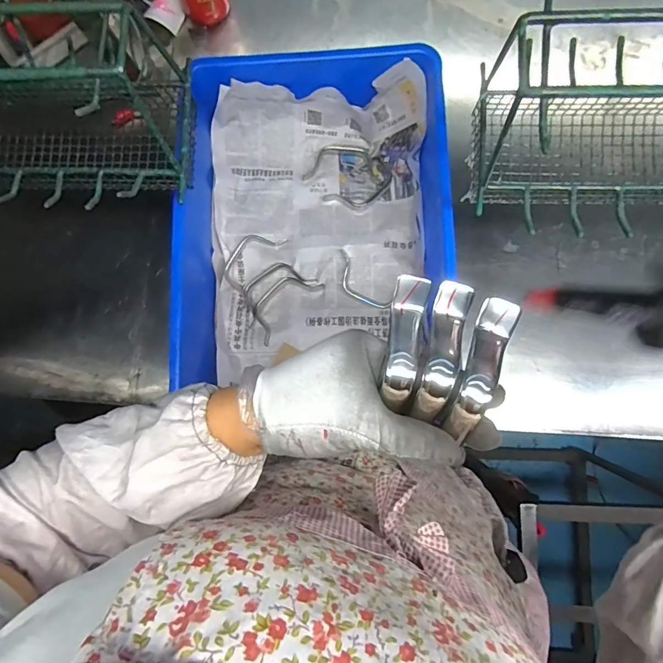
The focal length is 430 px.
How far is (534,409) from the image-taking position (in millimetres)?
705

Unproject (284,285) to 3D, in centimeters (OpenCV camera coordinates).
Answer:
(-7.2, -7.1, 66.7)

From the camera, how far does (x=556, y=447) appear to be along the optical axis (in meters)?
1.190

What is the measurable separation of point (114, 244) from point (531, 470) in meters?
1.182

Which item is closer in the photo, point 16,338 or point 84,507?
point 84,507

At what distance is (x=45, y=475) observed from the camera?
277 millimetres

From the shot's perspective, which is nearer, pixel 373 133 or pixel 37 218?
pixel 373 133

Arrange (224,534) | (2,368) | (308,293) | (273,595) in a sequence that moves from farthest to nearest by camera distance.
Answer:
(2,368), (308,293), (224,534), (273,595)

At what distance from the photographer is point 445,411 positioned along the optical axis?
0.780 feet

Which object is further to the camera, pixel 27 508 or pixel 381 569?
pixel 27 508

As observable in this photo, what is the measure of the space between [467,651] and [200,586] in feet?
0.367

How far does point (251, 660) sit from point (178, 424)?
132 mm

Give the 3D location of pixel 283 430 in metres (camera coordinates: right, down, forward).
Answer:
(-0.026, 0.054, 0.237)

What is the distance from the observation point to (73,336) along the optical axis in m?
0.758

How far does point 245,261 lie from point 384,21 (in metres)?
0.520

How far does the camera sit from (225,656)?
0.153 meters

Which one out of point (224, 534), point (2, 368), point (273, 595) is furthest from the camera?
point (2, 368)

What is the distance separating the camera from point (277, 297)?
66.6 centimetres

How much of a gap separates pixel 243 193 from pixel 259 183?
0.095 ft

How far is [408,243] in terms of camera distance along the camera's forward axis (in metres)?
0.661

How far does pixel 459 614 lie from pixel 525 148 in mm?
448

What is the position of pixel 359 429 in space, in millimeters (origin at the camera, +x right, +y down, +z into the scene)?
(15, 52, 230)

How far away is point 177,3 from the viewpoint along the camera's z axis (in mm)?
798
